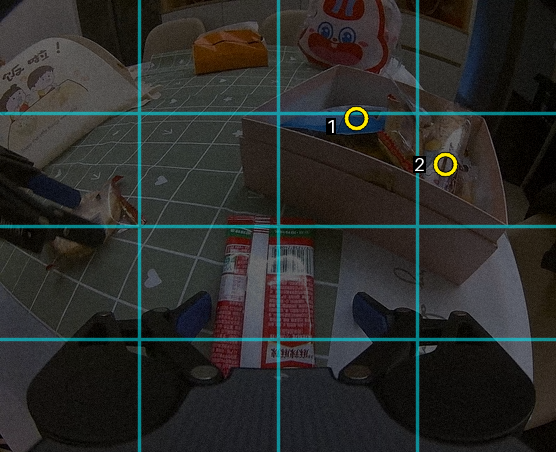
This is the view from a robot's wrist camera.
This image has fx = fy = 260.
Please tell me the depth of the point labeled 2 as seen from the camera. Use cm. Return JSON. {"estimate_cm": 17.7}
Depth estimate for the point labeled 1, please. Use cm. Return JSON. {"estimate_cm": 19.6}
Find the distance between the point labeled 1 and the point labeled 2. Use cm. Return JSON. {"estimate_cm": 8.5}
